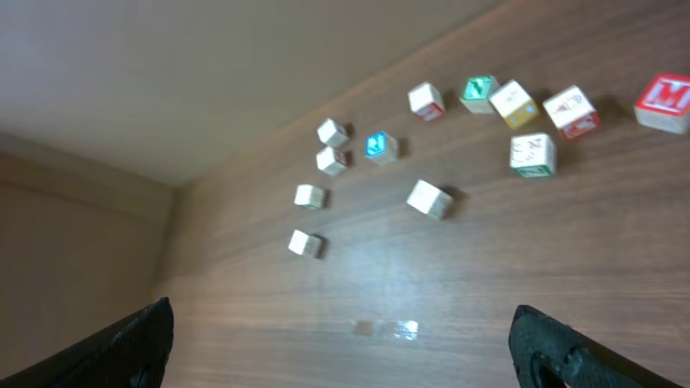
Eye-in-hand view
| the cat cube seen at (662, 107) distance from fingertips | 310 millimetres |
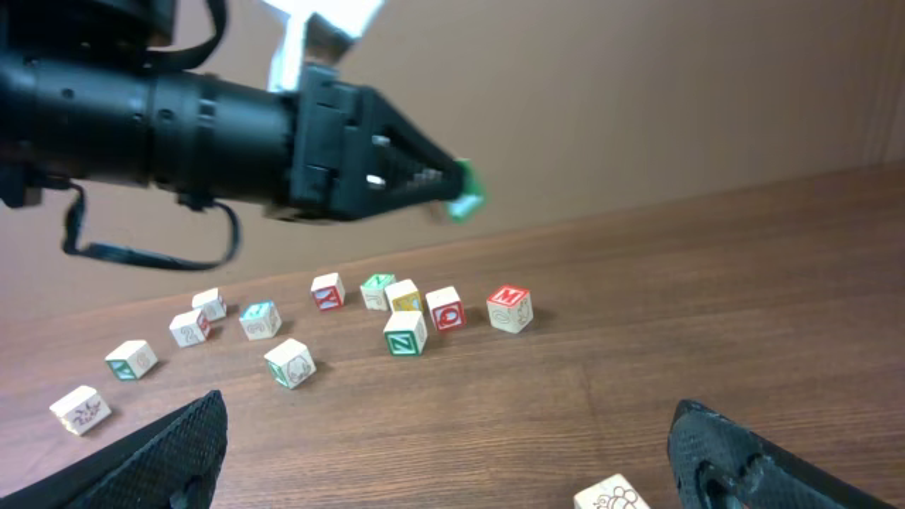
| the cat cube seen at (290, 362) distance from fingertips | 360 millimetres |
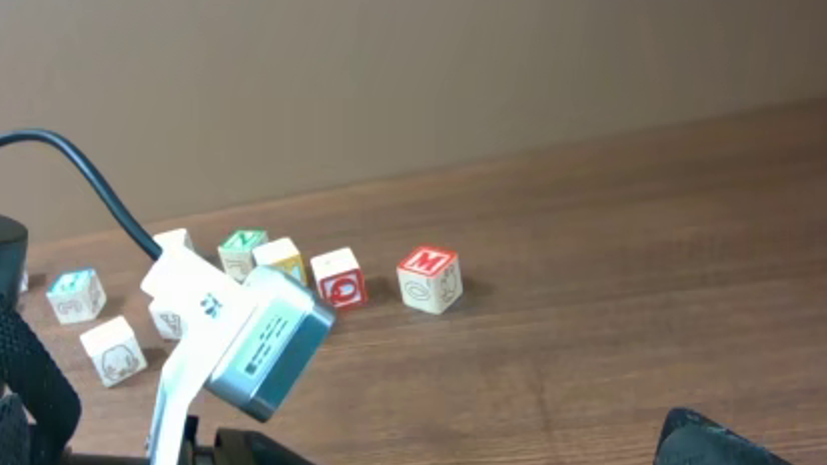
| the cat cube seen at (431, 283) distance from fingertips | 331 millimetres |
